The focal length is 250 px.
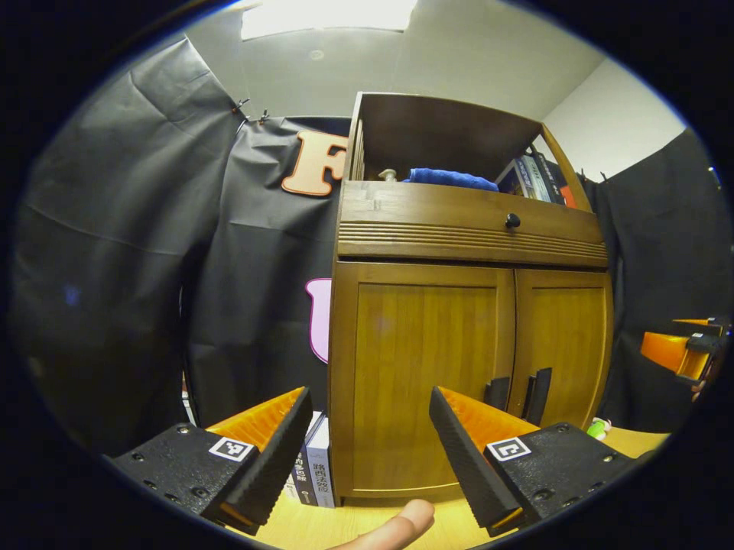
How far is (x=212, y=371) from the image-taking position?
463mm

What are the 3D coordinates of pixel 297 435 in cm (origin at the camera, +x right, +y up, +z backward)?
(-3.8, -9.8, -10.1)

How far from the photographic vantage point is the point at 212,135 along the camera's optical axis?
49.9 centimetres

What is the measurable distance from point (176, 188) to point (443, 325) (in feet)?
2.057

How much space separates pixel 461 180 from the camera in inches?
14.71

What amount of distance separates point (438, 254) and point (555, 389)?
0.338 meters

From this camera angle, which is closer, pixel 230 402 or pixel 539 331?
pixel 539 331

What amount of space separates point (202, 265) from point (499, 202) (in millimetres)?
641

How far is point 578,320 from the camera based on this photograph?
0.296 meters

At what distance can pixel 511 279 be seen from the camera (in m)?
0.314

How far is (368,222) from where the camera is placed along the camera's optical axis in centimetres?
33.6

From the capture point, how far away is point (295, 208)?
2.242 ft

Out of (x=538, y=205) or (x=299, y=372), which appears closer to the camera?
(x=538, y=205)

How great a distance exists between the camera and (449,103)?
1.541ft

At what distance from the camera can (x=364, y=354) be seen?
0.977 feet

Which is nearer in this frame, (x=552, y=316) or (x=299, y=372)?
(x=552, y=316)

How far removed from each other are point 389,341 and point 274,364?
0.440 metres

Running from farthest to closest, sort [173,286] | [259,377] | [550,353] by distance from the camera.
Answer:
[259,377], [173,286], [550,353]

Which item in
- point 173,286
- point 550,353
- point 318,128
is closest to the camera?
point 550,353

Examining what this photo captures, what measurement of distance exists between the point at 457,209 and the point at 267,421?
0.369 m

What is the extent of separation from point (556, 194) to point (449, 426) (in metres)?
0.624

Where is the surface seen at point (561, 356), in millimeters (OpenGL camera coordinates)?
(323, -152, -289)

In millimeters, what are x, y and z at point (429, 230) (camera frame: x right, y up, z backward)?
(88, 72, -332)
